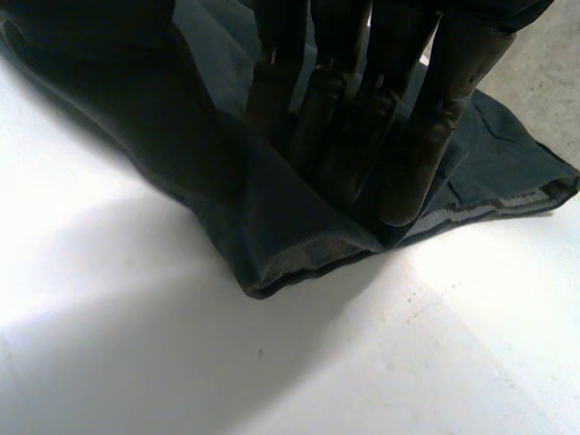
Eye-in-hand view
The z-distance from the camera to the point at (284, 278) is 13.7 cm.
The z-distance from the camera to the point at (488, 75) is 61.1 cm.
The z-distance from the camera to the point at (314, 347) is 12.7 cm.
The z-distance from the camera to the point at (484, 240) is 23.2 cm.
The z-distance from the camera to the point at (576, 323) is 21.1 cm.
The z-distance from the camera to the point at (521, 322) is 18.7 cm.
